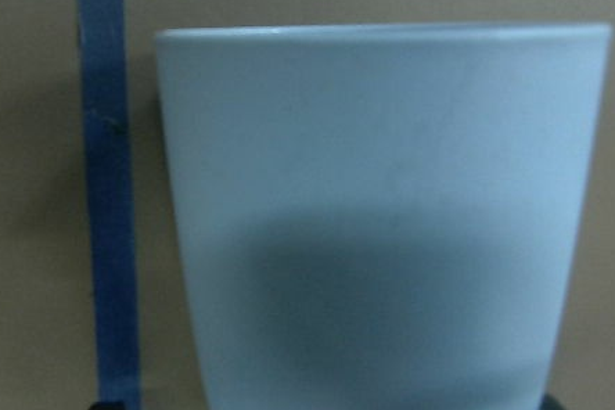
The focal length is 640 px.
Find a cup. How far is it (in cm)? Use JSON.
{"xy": [380, 180], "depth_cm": 12.3}
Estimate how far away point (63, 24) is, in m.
0.146
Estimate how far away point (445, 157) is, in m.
0.126
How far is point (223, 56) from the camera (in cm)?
12.8
